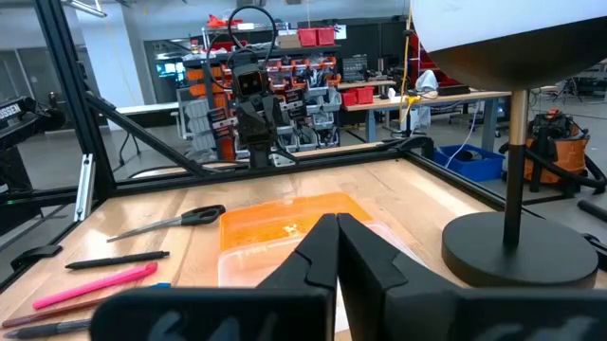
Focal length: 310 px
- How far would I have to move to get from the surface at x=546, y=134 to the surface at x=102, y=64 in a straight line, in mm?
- 5381 millimeters
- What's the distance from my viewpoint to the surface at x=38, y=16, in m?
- 0.579 meters
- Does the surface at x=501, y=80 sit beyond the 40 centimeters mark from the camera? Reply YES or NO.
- NO
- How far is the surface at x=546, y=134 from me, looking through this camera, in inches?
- 92.1 inches
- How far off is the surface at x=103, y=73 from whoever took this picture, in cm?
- 443.9 centimeters
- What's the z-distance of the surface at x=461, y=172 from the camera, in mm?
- 2522 millimeters
